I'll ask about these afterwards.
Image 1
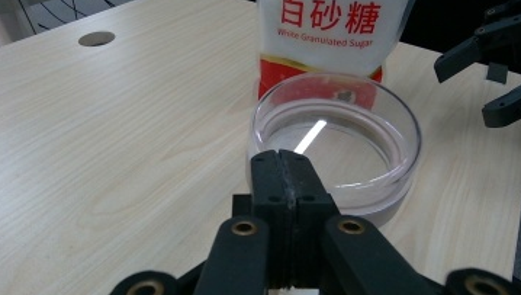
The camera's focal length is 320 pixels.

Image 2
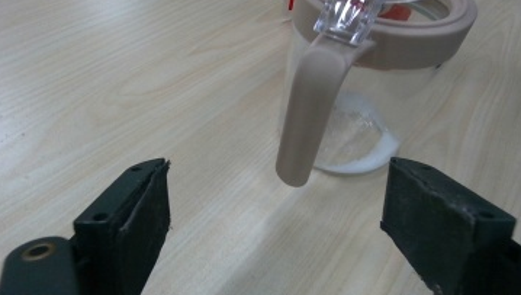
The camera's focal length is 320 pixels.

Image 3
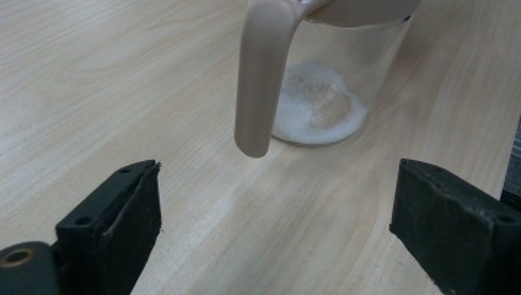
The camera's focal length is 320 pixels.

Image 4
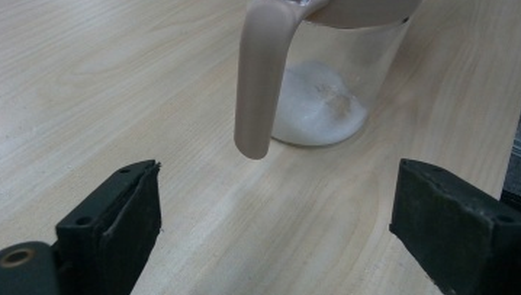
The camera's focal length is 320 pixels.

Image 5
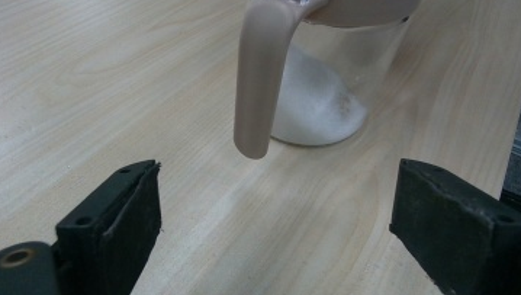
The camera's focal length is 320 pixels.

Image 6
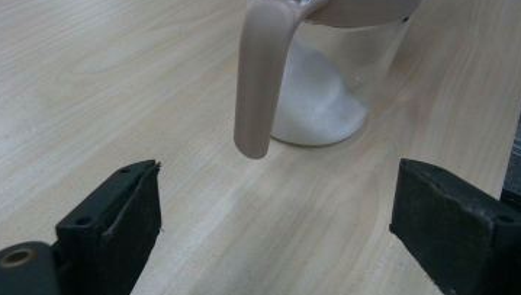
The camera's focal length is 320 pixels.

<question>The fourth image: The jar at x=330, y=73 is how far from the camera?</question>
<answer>0.151 m</answer>
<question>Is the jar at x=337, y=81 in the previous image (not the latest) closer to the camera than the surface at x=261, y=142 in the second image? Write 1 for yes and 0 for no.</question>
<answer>1</answer>
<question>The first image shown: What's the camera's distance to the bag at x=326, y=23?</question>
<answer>0.234 m</answer>
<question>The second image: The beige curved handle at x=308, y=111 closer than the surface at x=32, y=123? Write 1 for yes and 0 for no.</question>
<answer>1</answer>
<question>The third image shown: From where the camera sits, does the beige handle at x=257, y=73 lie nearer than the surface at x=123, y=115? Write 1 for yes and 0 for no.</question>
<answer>1</answer>
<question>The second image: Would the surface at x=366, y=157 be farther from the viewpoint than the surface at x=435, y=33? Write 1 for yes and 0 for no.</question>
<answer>1</answer>
